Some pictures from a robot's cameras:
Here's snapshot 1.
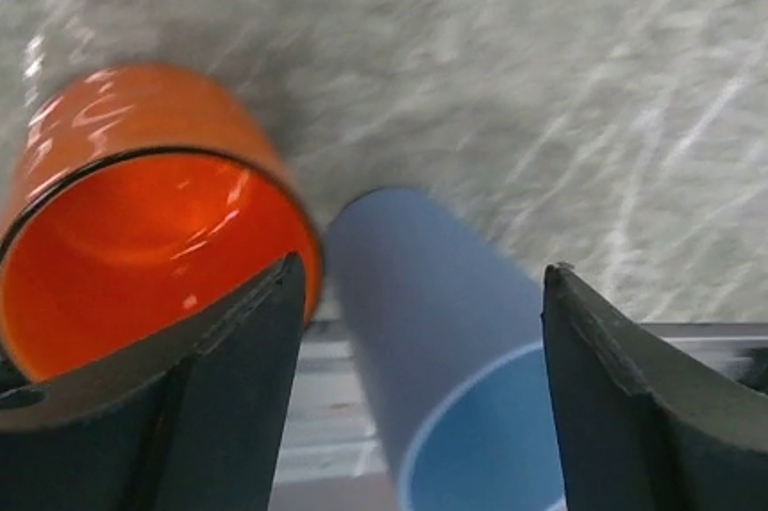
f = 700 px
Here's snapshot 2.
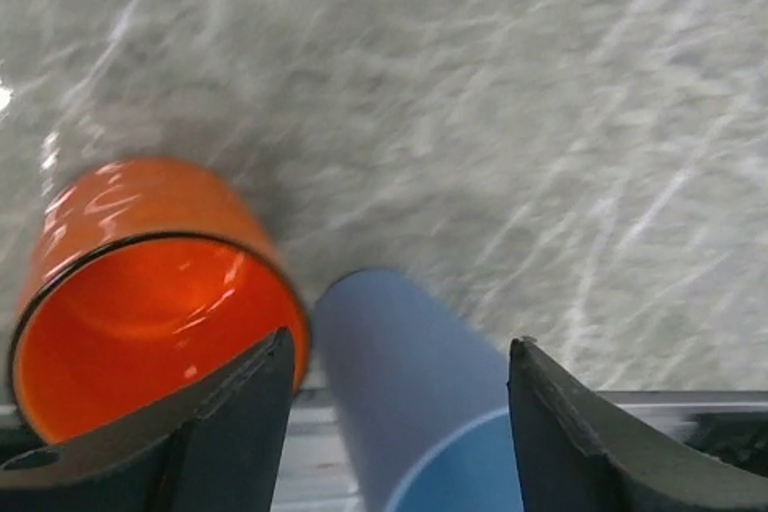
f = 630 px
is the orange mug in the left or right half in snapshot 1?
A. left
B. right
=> A.
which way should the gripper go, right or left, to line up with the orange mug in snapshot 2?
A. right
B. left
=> B.
